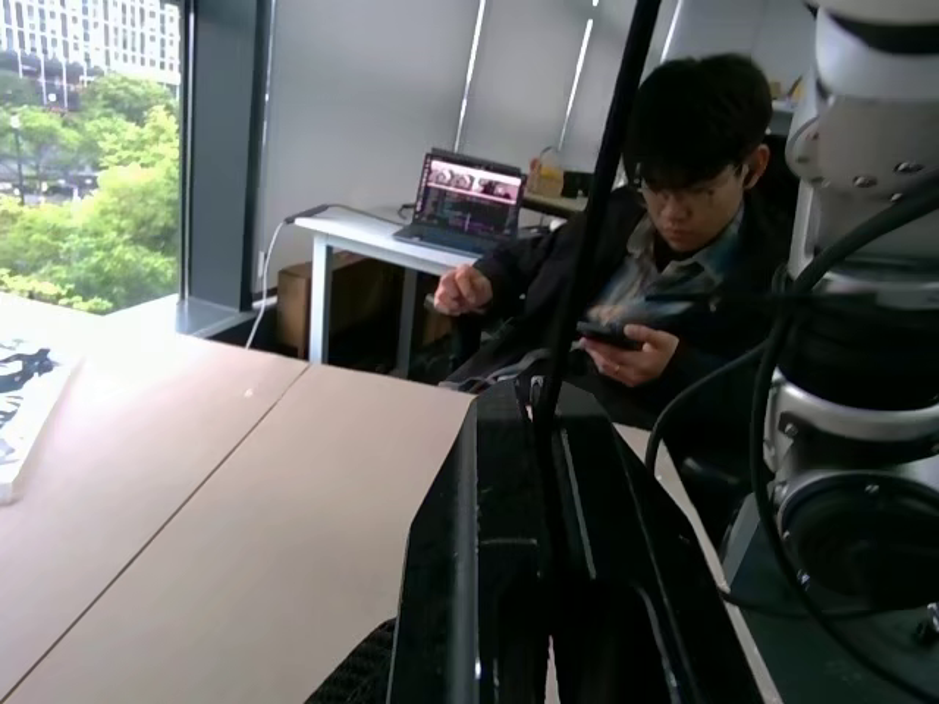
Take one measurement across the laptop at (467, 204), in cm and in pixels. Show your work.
True size: about 27.8 cm
Edges: (416, 193), (516, 216)
Size in pixels = sqrt((516 - 416)^2 + (216 - 193)^2) = 103 px
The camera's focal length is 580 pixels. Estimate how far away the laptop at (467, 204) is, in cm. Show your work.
Distance = focal length * true size / size in pixels = 580 * 27.8 / 103 = 156.5 cm
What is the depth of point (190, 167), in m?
1.470
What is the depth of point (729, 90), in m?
0.802
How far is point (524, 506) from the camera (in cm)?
6.4
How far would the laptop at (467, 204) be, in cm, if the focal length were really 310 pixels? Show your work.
Distance = focal length * true size / size in pixels = 310 * 27.8 / 103 = 83.7 cm
